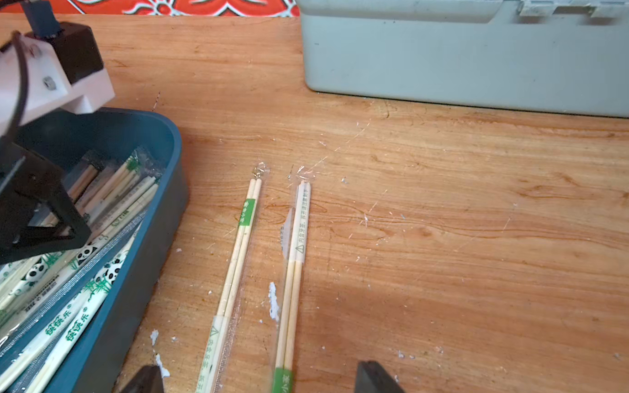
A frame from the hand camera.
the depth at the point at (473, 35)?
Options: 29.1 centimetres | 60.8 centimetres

29.1 centimetres

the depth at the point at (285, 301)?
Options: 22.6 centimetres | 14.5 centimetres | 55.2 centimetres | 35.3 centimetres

22.6 centimetres

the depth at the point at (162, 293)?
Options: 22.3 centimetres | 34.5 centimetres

22.3 centimetres

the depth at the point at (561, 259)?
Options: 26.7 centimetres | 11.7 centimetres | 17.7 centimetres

26.7 centimetres

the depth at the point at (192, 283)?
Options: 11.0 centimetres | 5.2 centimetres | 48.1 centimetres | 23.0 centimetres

23.0 centimetres

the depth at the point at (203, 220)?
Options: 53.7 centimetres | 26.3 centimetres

26.3 centimetres

